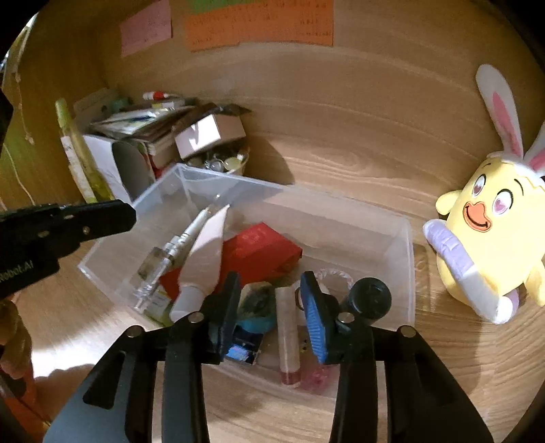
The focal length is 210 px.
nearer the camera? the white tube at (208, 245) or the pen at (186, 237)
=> The white tube
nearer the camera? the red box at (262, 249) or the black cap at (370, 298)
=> The black cap
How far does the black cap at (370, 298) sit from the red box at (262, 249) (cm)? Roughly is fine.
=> 12 cm
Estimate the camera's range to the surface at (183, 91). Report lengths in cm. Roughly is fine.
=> 27 cm
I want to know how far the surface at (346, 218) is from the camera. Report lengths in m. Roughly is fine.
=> 0.19 m
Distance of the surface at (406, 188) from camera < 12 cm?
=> No
